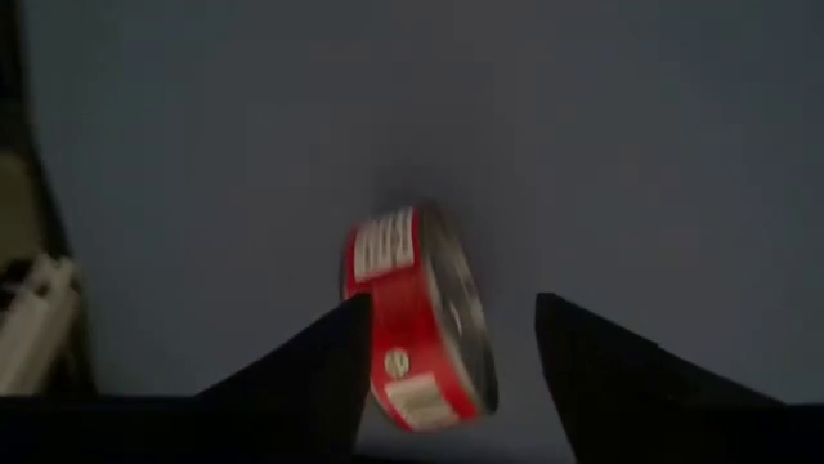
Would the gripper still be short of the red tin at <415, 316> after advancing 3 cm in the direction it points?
no

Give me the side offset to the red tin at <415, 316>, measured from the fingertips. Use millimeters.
left 10 mm

